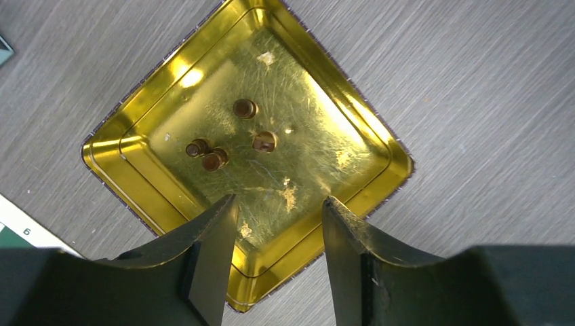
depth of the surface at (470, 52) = 240 mm
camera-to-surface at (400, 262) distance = 66 mm
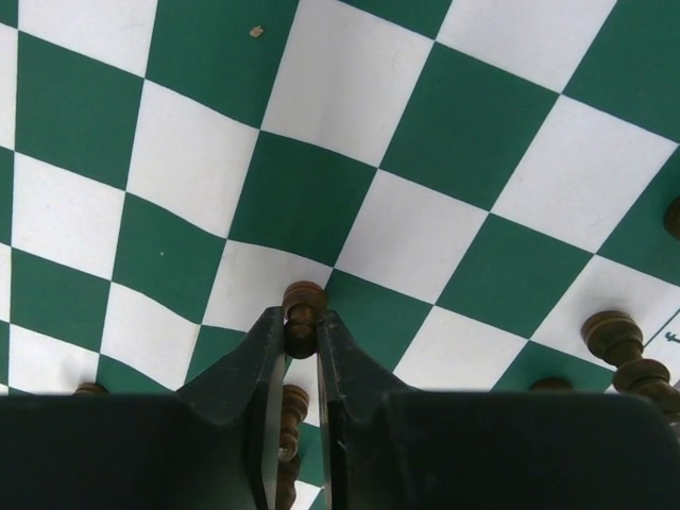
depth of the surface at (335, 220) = 146 mm
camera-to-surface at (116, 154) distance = 138 mm
